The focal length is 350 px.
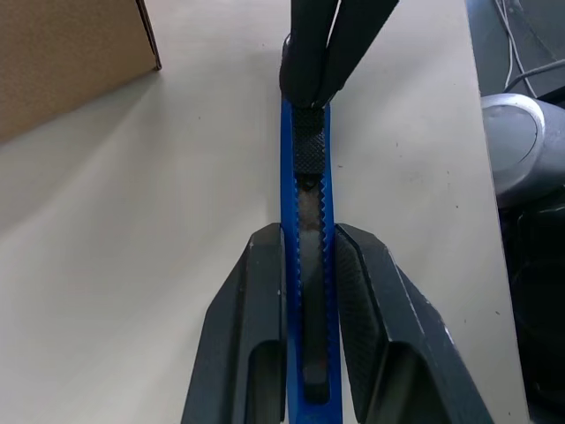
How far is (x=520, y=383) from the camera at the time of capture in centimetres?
10.8

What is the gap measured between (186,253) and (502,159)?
29.8cm

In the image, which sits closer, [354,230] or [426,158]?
[354,230]

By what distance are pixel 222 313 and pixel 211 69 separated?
4.14 inches

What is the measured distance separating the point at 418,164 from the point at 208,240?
0.260 feet

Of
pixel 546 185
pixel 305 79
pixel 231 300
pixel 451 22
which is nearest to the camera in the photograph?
pixel 231 300

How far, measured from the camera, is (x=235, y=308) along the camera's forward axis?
0.067 meters

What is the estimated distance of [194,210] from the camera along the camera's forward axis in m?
0.119

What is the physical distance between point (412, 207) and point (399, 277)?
0.192ft

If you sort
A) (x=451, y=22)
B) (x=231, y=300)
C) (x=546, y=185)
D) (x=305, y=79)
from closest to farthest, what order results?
1. (x=231, y=300)
2. (x=305, y=79)
3. (x=451, y=22)
4. (x=546, y=185)

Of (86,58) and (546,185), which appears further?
(546,185)

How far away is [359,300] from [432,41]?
0.128 meters

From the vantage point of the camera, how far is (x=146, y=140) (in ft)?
0.419

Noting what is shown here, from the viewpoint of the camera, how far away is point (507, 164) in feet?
0.974

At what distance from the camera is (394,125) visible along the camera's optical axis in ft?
0.428

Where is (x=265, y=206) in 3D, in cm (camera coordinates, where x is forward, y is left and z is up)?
(11.8, 0.6, 0.2)

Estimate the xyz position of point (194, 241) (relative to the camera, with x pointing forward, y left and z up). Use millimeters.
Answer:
(116, 29, -9)

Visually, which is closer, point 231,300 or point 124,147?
point 231,300

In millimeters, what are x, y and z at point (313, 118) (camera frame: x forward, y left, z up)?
(106, -10, 29)

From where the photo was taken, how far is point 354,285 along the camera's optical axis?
7.4 centimetres

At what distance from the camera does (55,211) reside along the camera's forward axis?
12.1 cm

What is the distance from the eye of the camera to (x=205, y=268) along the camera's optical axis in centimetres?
11.3

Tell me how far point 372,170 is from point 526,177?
0.757 feet
